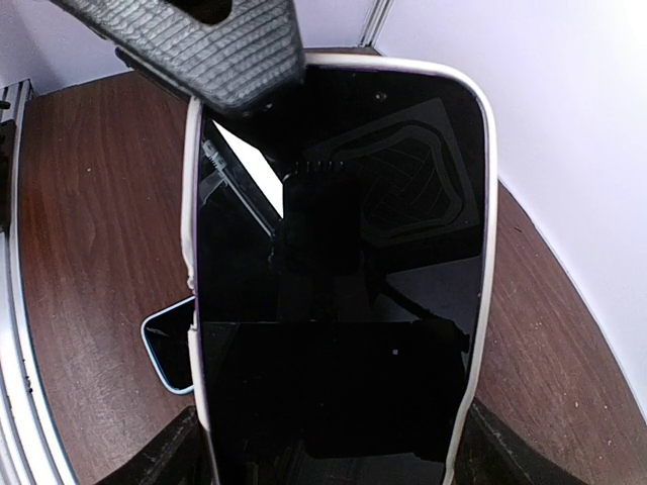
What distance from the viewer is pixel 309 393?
7.8 centimetres

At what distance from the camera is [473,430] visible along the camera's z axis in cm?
7.5

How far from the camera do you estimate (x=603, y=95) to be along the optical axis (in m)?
0.371

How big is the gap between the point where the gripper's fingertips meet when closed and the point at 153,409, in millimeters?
232

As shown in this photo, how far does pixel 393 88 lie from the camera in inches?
2.95

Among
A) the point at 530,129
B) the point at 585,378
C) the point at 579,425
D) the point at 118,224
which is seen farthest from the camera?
the point at 530,129

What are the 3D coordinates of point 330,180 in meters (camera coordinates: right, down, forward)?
(0.000, -0.013, 0.077)

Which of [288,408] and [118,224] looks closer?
[288,408]

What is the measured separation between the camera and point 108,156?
35.7 cm

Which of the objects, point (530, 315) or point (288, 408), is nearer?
point (288, 408)

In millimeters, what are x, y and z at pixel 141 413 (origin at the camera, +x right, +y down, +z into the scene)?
(-160, 148, 237)

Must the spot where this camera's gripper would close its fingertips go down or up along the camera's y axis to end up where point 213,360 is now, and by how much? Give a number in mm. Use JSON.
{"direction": "up", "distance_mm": 25}

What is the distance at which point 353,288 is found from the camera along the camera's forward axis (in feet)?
0.257

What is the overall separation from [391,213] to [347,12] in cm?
74.1

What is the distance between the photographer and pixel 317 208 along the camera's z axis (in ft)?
0.253

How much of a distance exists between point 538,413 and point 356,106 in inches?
17.51

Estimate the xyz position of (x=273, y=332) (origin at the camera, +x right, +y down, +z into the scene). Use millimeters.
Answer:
(-13, 22, 78)

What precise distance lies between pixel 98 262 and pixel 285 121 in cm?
31.4

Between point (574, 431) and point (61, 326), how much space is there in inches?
24.59

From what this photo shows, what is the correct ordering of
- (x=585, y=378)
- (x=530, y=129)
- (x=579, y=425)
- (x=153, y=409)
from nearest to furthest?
(x=153, y=409) → (x=579, y=425) → (x=585, y=378) → (x=530, y=129)

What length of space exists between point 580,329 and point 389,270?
0.544m

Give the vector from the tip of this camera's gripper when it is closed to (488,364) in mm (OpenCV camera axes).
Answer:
(188, 92, 265)

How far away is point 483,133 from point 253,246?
6.2 centimetres

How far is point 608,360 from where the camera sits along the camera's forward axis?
16.54 inches

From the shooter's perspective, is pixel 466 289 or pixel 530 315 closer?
pixel 466 289

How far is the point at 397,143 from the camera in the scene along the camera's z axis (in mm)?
77

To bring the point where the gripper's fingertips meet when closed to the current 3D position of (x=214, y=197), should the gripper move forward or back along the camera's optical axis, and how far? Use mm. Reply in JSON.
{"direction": "back", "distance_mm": 17}
